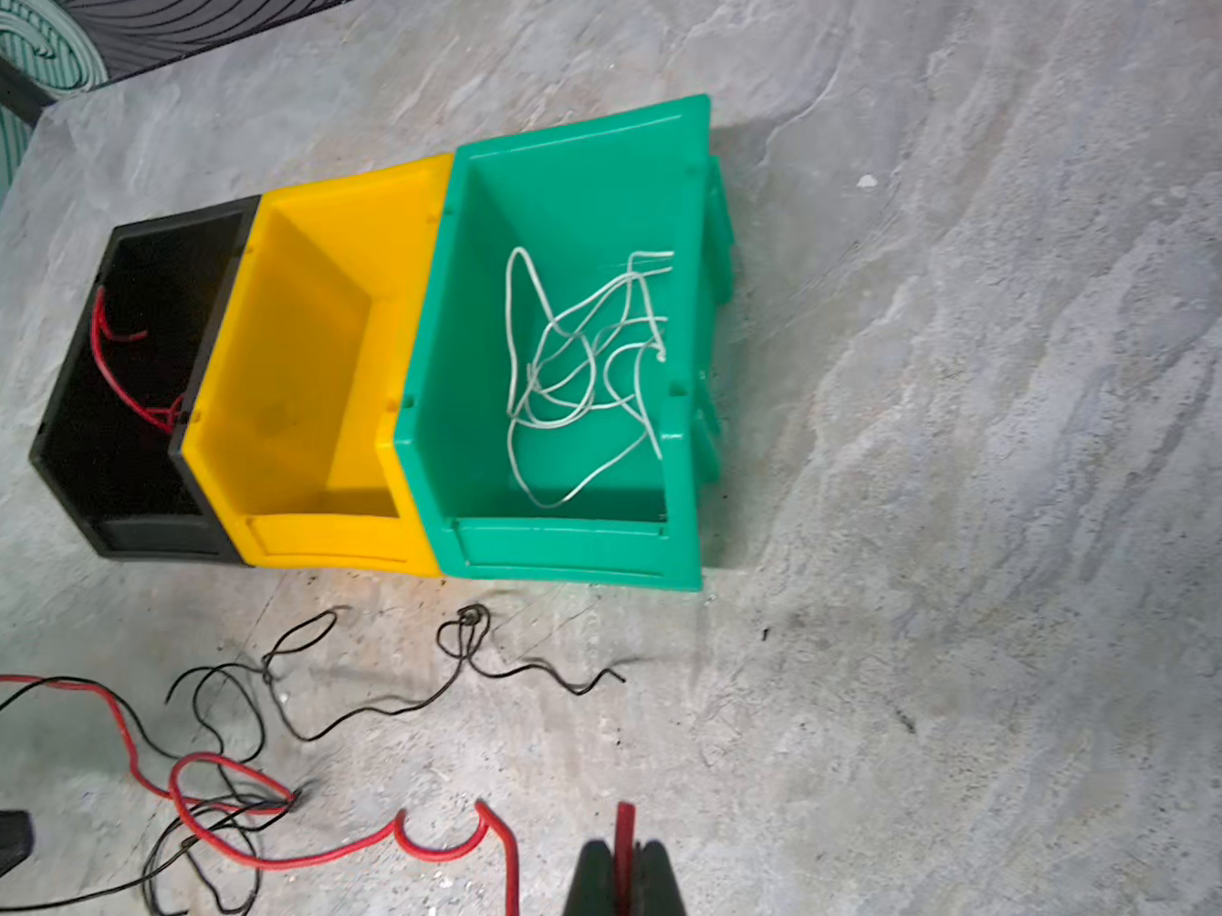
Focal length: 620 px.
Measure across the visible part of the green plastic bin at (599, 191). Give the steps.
Actual size ≈ 18.2 cm
Edges: (549, 579), (579, 123)
Apparent size = sqrt((579 - 549)^2 + (579 - 123)^2) = 457 px
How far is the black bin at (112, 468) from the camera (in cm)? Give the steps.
Actual size ≈ 18.3 cm
Edges: (134, 558), (150, 221)
Apparent size = sqrt((150 - 134)^2 + (558 - 221)^2) = 337 px
Distance = focal length * actual size / apparent size = 620 * 18.3 / 337 = 33.7 cm
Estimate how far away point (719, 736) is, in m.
0.252
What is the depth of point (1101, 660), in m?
0.217
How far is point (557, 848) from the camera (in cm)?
26.0
